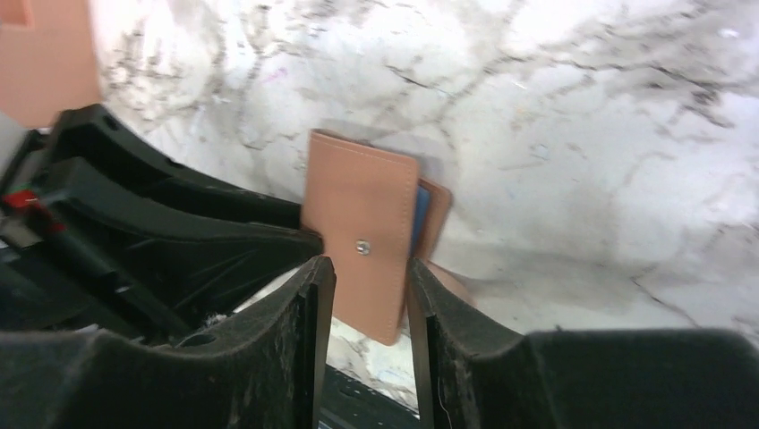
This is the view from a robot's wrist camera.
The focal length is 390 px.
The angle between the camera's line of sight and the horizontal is 50°.
